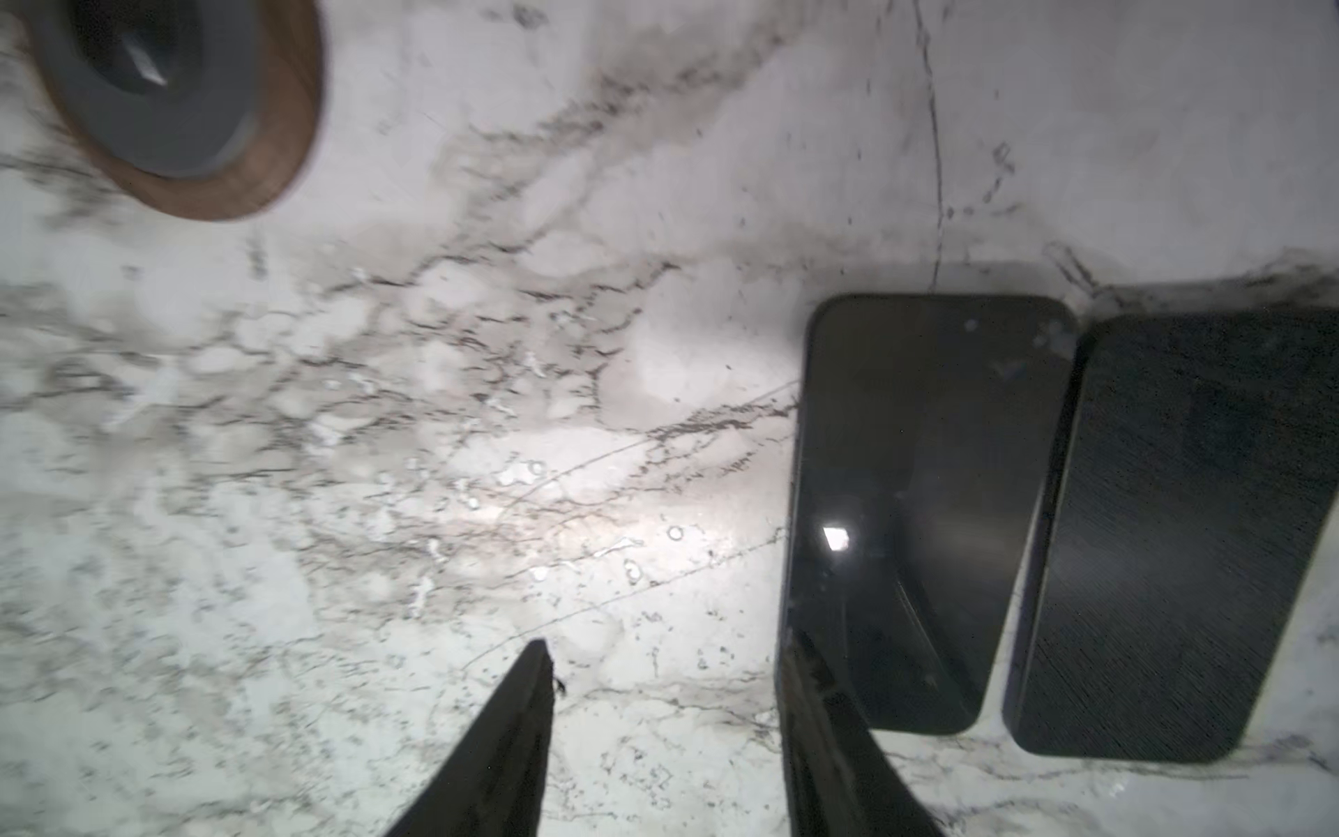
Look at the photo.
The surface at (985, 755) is 0 millimeters above the tabletop.
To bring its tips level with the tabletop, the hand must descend 72 millimeters.
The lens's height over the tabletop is 148 millimeters.
